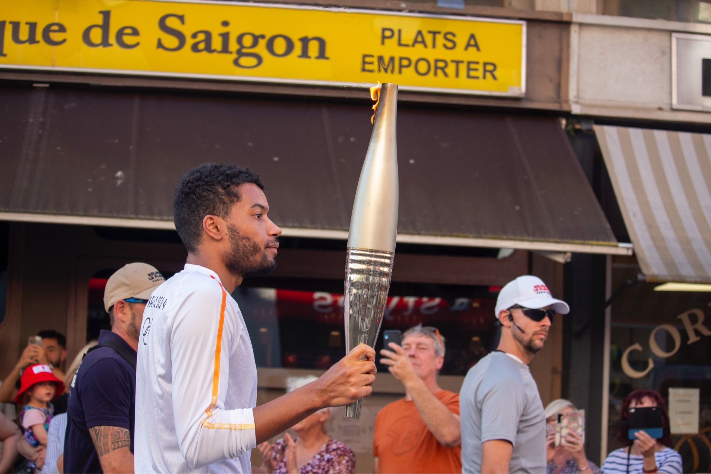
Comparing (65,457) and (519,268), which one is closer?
(65,457)

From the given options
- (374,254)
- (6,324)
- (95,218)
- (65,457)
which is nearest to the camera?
(374,254)

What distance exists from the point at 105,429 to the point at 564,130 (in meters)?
5.10

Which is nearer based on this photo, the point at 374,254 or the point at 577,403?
the point at 374,254

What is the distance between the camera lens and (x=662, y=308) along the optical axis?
273 inches

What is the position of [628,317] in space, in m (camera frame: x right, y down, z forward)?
(2.54, 0.75, 6.89)

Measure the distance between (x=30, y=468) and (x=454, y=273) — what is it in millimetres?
3858

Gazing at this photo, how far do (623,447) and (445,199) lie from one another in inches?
88.8

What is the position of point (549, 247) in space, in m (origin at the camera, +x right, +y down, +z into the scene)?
(1.50, 0.08, 5.75)

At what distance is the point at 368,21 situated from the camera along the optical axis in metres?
6.54

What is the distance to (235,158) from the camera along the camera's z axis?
5.86 m

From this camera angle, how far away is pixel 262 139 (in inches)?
240

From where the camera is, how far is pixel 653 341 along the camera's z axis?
6.87 m

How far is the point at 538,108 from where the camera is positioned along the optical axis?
667cm

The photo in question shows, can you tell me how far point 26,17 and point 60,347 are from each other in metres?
2.81

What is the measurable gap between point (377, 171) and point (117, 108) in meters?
4.64

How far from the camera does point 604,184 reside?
678 cm

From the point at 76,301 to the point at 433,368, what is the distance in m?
3.46

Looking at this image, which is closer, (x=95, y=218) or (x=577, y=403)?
(x=95, y=218)

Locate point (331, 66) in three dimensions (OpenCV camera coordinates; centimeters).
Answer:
(-20, -148, 643)

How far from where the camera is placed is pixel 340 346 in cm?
685

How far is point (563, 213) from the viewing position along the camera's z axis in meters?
6.00

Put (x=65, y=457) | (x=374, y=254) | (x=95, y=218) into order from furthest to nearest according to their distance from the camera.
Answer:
(x=95, y=218) → (x=65, y=457) → (x=374, y=254)
